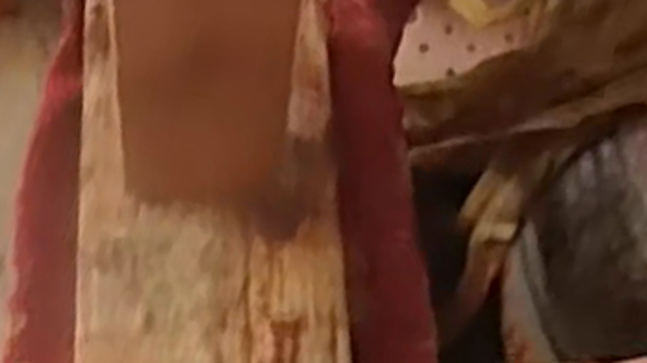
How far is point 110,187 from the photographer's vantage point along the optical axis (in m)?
0.35

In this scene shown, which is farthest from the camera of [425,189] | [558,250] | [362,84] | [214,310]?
[425,189]

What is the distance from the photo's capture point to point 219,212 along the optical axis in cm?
35.5

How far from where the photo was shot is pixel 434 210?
0.83 meters

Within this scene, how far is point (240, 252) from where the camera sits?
0.35 m

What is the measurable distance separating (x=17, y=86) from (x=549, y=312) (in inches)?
14.83

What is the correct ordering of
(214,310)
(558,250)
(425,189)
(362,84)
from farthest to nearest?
1. (425,189)
2. (558,250)
3. (362,84)
4. (214,310)

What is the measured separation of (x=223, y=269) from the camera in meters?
0.35

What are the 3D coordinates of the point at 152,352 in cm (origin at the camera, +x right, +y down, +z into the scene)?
(-4.3, 4.4, 33.5)

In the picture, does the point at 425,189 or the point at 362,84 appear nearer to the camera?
the point at 362,84

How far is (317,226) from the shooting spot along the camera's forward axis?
1.182 ft

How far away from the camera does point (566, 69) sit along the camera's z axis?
0.70m

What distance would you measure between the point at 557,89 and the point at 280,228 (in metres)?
0.38

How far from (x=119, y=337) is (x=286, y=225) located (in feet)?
0.18

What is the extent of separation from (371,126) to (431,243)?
447mm

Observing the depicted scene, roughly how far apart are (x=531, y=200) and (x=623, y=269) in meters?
0.07

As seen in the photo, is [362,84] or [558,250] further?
[558,250]

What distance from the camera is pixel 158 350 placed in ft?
1.10

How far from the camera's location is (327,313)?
0.35m

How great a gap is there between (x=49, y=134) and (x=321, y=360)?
0.10m

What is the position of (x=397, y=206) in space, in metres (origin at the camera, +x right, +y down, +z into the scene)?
(0.021, 0.007, 0.384)

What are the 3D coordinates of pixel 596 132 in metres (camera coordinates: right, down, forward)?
(0.135, -0.025, 0.673)
